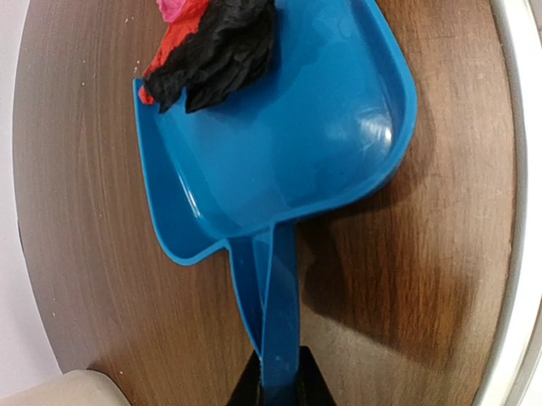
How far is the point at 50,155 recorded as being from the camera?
0.247 m

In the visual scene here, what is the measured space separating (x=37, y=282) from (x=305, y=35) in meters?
0.579

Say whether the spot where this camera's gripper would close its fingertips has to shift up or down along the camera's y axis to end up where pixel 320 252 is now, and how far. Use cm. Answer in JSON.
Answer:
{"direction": "up", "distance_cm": 3.7}

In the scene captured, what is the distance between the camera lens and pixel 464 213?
8.0 cm

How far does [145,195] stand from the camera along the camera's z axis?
0.157 metres

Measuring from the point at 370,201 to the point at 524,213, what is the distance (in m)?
0.055

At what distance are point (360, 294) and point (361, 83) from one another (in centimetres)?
7.7

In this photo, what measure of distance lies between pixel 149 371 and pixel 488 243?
0.821 feet

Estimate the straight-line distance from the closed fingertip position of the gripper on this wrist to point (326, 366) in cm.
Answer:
3.4

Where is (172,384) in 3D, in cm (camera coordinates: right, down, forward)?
(-8.3, 13.5, 18.4)

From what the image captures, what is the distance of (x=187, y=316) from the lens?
0.508 feet

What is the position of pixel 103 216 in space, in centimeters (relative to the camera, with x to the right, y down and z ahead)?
(-13.2, 0.3, 18.9)

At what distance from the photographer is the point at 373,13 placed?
68 mm

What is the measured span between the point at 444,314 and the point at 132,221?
17.7 centimetres

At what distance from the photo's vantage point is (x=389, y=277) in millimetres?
96

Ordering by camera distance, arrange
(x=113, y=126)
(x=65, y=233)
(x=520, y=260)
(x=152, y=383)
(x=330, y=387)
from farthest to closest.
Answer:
(x=65, y=233)
(x=152, y=383)
(x=113, y=126)
(x=330, y=387)
(x=520, y=260)

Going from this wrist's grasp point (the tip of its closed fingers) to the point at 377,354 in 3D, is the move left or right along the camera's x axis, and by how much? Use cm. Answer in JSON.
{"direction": "right", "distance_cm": 3.9}

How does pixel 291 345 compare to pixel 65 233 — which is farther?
pixel 65 233

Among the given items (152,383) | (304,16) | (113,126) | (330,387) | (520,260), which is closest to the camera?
(520,260)

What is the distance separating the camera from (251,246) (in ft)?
0.307

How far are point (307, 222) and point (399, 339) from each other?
59 mm

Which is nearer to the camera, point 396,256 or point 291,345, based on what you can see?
point 291,345

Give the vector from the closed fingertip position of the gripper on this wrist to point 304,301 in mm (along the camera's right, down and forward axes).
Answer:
(10, -15, 21)

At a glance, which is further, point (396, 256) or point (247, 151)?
point (247, 151)

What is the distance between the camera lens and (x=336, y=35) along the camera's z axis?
0.292 feet

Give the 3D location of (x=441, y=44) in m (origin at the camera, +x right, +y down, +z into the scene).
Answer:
(0.055, -0.056, 0.074)

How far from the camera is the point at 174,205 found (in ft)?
0.415
